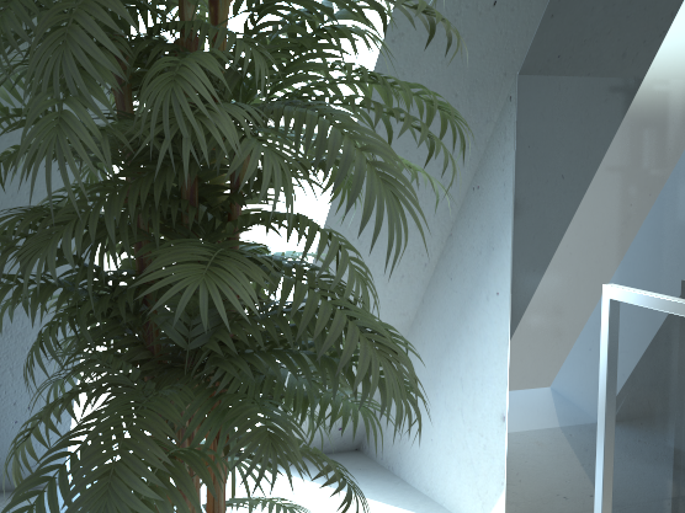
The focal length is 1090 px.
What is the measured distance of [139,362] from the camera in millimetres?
1839

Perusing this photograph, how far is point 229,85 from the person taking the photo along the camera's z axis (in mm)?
1728

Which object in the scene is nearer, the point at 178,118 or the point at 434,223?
the point at 178,118

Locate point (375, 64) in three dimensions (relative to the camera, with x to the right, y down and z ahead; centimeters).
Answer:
(9, -50, 286)

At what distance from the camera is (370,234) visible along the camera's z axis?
3314 millimetres

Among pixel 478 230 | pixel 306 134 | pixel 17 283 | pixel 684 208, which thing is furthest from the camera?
pixel 478 230

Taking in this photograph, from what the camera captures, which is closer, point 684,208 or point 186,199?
point 186,199

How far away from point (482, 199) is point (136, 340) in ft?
5.39

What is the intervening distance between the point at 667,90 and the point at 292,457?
1.41 meters

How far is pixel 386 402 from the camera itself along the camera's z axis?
160 cm

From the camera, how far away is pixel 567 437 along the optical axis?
2.89 m

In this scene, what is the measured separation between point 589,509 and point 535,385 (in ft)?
1.22

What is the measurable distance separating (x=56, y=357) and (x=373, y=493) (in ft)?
6.99

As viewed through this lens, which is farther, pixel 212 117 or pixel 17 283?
pixel 17 283

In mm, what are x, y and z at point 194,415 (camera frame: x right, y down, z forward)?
(-253, 271, 1860)

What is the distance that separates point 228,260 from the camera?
1504mm

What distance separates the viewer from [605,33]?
8.79ft

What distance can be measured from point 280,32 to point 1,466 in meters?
2.24

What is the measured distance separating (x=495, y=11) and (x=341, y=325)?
5.18 feet

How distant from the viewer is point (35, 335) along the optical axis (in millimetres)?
3155

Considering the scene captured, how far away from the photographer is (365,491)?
3670 mm

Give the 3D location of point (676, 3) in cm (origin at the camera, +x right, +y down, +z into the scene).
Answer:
(74, -57, 244)

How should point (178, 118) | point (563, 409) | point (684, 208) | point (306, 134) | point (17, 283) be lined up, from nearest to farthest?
point (178, 118)
point (306, 134)
point (17, 283)
point (684, 208)
point (563, 409)
